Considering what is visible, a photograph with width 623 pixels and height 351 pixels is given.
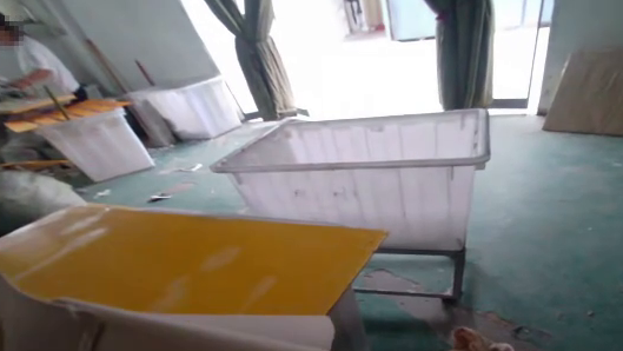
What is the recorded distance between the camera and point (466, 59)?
129.48 inches

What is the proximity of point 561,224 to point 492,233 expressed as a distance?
32.4 cm

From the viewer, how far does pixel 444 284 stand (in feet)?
4.253

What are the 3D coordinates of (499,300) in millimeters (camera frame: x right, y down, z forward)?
(666, 569, 1162)

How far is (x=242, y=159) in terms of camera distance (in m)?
1.248

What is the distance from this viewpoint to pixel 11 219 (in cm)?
284.3

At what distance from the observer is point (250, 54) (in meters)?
4.223

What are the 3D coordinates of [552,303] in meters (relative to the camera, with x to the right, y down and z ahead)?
(0.819, 0.558, 1.084)

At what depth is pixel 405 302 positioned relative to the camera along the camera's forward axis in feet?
4.056

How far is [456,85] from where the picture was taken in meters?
3.397

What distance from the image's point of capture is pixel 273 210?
3.633 ft

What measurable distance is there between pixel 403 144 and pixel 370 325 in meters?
0.830

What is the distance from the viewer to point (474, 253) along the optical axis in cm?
150.4

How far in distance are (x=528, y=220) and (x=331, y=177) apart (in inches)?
48.01

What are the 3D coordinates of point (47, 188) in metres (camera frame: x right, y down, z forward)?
(-1.856, 0.169, 3.057)
